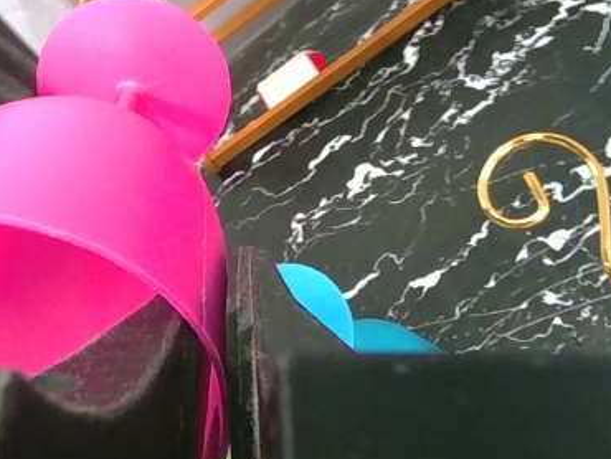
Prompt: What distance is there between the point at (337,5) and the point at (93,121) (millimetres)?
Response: ~651 mm

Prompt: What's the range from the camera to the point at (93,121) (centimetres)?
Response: ~13.2 cm

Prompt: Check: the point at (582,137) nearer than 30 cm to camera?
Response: no

